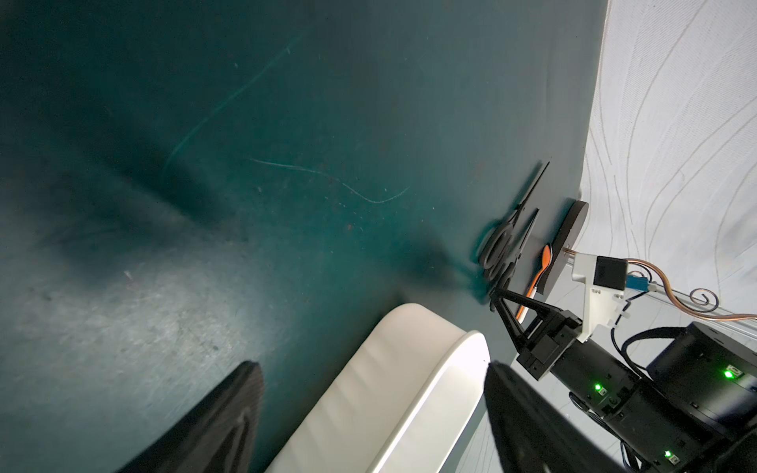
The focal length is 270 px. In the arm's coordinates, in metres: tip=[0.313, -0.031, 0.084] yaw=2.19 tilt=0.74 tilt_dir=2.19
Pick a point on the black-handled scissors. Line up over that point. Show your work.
Black-handled scissors: at (495, 250)
Where the gripper would land: (284, 280)
Error right in the image ≈ 0.260 m
Error up in the image ≈ -0.083 m (measured in the arm's xy plane; from this camera angle, the point appears above the landing spot)
Image right, in the arm's axes = (cos(yaw), sin(yaw)) = (cos(2.19), sin(2.19)) = (-0.580, 0.814)
Image up, in the arm's axes = (-sin(yaw), cos(yaw)) = (-0.814, -0.580)
Move = error right × image right + error up × image up = 0.260 × (-0.580, 0.814) + (-0.083) × (-0.814, -0.580) = (-0.083, 0.260) m
New position = tip + move = (0.313, -0.031) + (-0.083, 0.260) = (0.230, 0.229) m
Distance to move = √((-0.083)² + 0.260²) = 0.273 m
Lined up to begin with (within 0.02 m)? 0.273 ≥ 0.02, so no
